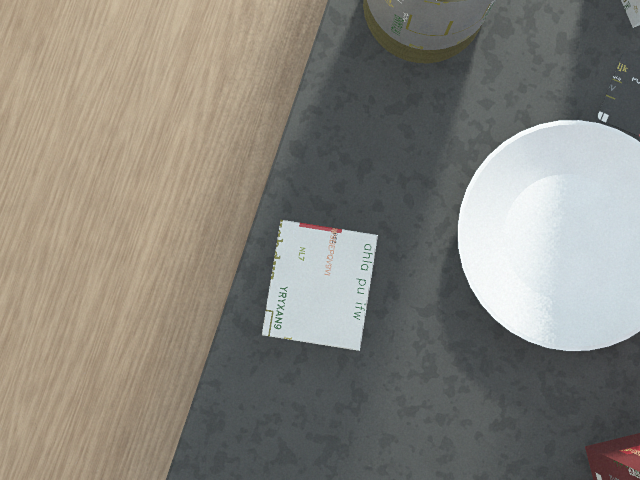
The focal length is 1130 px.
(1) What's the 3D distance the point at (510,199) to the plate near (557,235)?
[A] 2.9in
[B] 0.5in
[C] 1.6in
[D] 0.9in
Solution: C
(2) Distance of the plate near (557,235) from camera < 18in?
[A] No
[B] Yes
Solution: A
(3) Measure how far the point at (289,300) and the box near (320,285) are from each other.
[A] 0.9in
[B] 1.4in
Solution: A
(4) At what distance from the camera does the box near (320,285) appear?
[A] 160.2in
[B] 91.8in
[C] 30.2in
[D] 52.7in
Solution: C
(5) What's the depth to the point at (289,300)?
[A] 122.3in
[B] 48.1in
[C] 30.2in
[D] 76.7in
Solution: C
